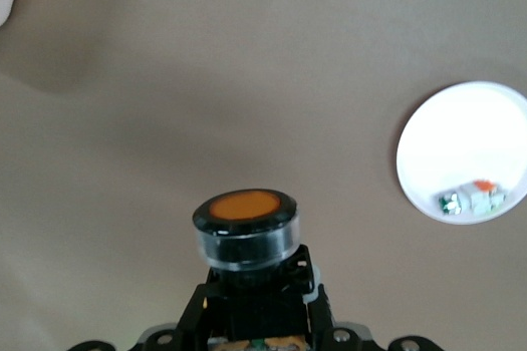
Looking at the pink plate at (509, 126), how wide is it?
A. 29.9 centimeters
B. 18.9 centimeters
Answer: B
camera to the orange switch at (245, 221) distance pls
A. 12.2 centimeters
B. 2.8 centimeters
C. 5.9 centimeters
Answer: A
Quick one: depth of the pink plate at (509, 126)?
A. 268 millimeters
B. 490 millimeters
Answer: B
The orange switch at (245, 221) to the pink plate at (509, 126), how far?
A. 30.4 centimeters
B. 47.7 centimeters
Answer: B
